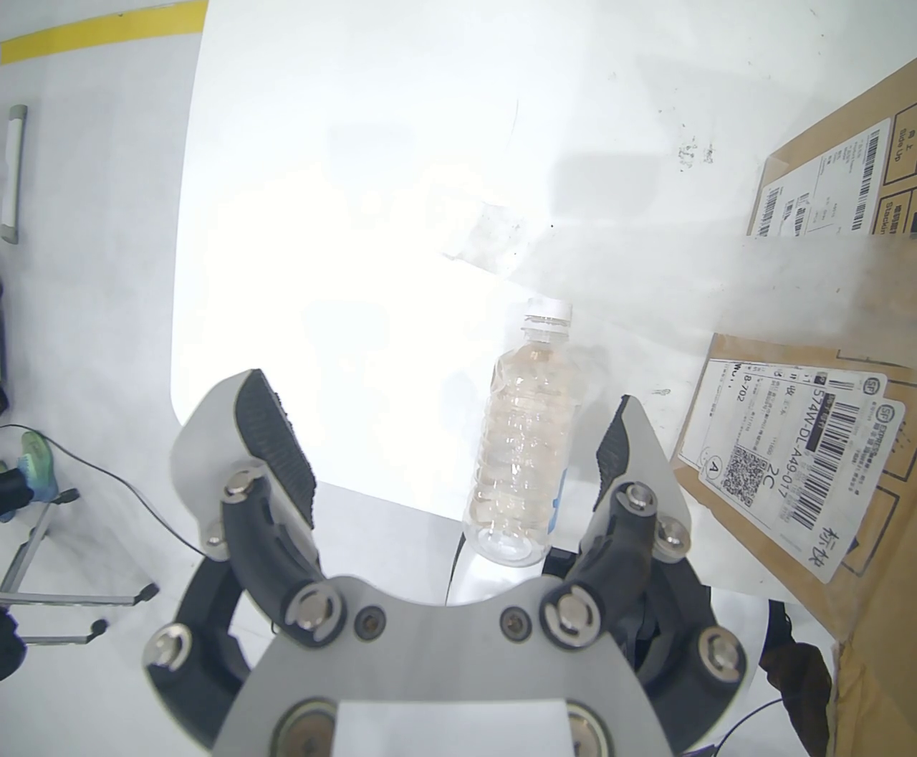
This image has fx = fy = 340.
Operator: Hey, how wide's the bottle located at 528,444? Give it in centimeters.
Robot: ~6.0 centimeters
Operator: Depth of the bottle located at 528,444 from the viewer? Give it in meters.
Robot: ~0.220 meters
